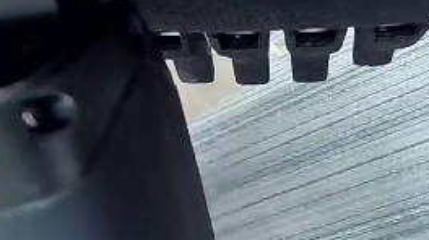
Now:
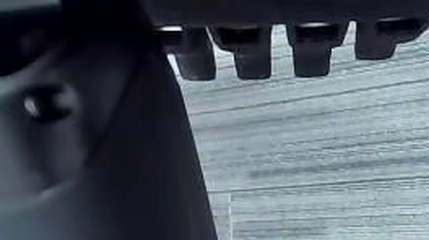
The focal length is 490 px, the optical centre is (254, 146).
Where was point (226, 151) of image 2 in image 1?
out of view
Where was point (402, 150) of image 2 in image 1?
out of view
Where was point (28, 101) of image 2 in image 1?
on the gripper
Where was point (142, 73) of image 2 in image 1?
on the gripper
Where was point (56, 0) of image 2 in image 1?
on the gripper
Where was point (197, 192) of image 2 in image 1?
on the gripper
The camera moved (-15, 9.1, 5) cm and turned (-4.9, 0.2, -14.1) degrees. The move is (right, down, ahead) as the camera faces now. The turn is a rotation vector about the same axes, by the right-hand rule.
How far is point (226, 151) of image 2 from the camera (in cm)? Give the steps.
Match in image 1: out of view, so can't triangulate
Depth ≈ 69.1 cm
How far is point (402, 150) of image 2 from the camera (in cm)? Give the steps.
Match in image 1: out of view, so can't triangulate
Depth ≈ 59.9 cm
